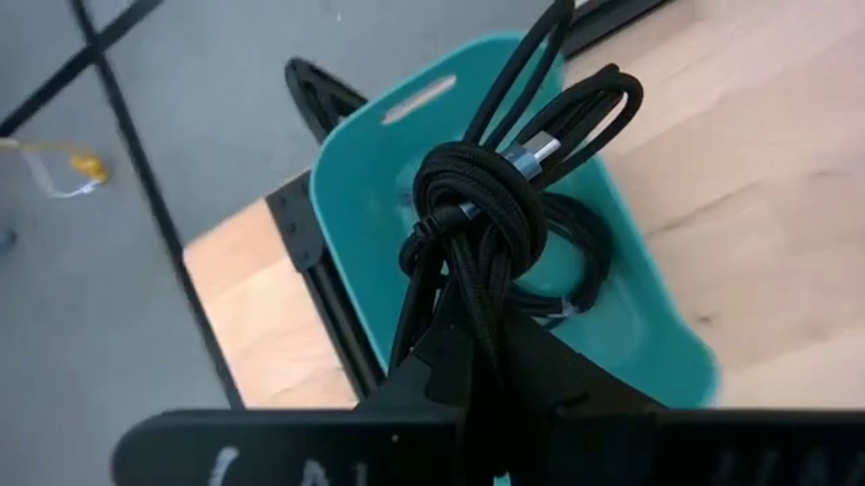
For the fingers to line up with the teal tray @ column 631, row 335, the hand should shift 105 millimetres right.
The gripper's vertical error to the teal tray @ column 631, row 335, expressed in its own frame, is 82 millimetres down.
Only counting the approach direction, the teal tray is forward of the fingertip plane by 128 millimetres.
